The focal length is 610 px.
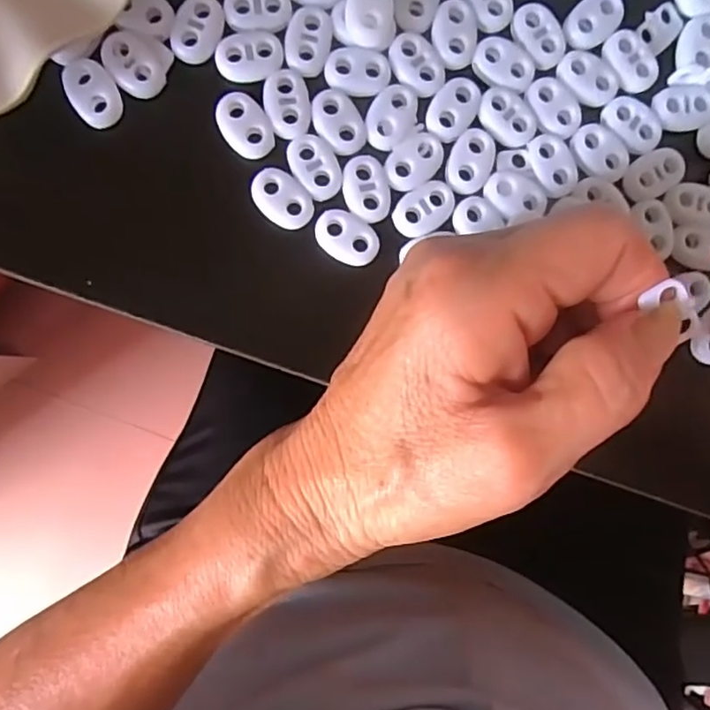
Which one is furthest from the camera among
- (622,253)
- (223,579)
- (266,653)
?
(266,653)

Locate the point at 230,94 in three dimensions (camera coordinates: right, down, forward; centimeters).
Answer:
(-4.2, -8.7, 20.9)

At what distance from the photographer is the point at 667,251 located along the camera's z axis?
220mm

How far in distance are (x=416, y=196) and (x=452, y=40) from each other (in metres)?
0.056

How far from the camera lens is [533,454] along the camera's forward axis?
0.139 metres

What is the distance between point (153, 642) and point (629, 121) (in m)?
0.233

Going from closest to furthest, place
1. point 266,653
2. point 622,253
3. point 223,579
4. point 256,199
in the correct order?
1. point 622,253
2. point 223,579
3. point 256,199
4. point 266,653

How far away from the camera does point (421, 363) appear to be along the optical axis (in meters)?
0.148

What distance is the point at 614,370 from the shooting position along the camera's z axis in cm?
14.1

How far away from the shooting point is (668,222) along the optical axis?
0.220 meters

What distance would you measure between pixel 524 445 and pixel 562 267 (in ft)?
0.140

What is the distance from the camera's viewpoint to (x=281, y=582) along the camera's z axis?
0.170m

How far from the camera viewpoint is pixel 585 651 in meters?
0.321

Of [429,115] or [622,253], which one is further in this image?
[429,115]

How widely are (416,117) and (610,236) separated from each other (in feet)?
0.320

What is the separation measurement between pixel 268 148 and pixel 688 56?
155 millimetres

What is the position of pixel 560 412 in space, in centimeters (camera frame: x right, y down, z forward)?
(4.7, 1.3, 14.0)

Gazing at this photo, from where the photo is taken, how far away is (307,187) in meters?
0.211

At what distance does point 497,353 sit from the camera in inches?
5.66

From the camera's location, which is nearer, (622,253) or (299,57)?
(622,253)

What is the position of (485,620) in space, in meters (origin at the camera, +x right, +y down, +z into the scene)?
(0.065, 0.131, 0.297)

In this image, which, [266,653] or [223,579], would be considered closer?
[223,579]

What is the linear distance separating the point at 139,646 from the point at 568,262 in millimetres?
158
